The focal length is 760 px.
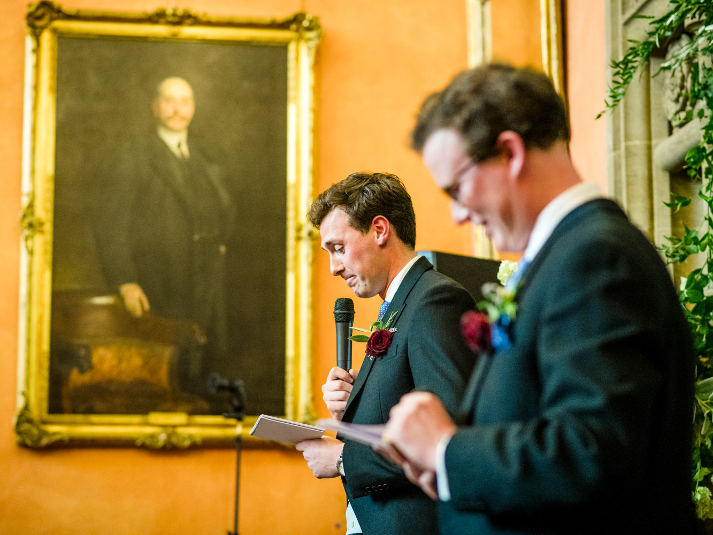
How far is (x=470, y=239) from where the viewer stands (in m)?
5.23

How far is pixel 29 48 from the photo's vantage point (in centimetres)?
513

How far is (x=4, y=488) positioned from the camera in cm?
485

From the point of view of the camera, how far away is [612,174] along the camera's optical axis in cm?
398

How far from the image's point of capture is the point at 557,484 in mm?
1107

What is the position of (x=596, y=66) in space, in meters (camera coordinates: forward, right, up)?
(4.41, 1.39, 1.16)

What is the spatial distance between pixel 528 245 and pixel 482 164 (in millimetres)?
174

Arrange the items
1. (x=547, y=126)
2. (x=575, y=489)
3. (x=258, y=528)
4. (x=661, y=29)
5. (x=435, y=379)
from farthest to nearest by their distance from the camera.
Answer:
(x=258, y=528) > (x=661, y=29) > (x=435, y=379) > (x=547, y=126) > (x=575, y=489)

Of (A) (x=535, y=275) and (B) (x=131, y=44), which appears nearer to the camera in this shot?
(A) (x=535, y=275)

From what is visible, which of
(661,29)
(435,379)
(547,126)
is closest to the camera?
(547,126)

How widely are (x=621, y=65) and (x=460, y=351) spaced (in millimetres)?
1928

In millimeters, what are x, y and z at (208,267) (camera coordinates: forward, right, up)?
(5090, -988, 2)

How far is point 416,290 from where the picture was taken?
2.35 metres

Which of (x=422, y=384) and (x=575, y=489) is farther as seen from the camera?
(x=422, y=384)

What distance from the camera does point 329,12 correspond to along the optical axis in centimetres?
537

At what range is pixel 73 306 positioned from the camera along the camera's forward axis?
16.4 ft

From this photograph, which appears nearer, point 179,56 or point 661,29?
point 661,29

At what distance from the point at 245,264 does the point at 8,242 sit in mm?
1595

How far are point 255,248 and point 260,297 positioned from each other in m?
0.33

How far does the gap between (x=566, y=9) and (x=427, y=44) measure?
3.14 feet

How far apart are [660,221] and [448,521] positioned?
282 cm

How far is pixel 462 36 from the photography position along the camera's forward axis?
5366mm

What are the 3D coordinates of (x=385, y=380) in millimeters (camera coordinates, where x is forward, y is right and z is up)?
(2259, 86, -336)
